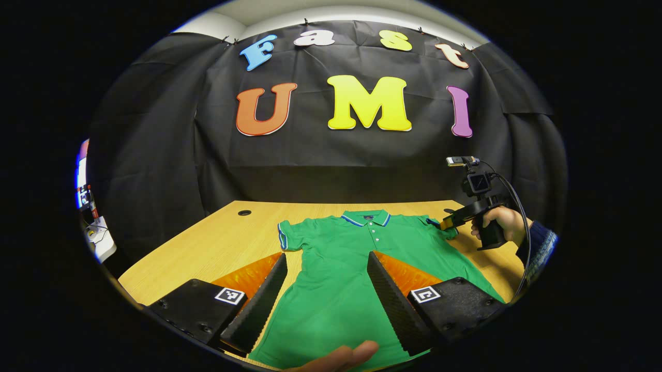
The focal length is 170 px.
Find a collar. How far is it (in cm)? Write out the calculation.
Position in the image: (352, 217)
Opposite edges: (342, 218), (389, 218)
Apparent size = 389 - 342 = 47 px
Actual size ≈ 15.3 cm
Depth = focal length * actual size / apparent size = 170 * 15.3 / 47 = 55.3 cm
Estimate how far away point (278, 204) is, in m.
0.667
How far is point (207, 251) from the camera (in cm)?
29.4
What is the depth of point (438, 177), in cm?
60.3
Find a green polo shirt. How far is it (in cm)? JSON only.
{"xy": [329, 314], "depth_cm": 17.3}
